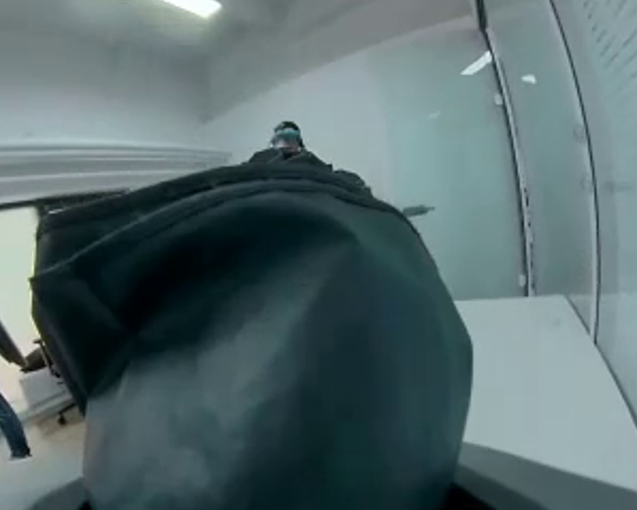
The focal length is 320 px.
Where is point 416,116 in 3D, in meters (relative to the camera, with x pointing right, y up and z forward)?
(0.730, 1.031, 2.278)

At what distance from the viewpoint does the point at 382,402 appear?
3.16 inches

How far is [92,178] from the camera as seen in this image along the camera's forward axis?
264.7 cm

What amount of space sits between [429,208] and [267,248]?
2.368 meters

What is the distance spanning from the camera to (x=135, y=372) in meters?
0.078

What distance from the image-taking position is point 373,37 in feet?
8.060

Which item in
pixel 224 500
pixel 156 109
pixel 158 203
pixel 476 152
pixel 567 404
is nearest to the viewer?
pixel 224 500

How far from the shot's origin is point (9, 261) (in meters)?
2.183

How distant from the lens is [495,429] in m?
0.405

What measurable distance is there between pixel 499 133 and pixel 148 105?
124.06 inches

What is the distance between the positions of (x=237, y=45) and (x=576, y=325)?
3.816 metres

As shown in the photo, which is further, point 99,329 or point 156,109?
point 156,109

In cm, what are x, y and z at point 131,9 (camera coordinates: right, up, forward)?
(-166.3, 227.5, 229.8)

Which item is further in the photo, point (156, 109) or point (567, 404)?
point (156, 109)

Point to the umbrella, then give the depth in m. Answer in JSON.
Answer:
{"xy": [256, 378], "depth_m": 0.075}

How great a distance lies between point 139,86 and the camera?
2.828 m

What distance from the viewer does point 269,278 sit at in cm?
8.5

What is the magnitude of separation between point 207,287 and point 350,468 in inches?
2.42
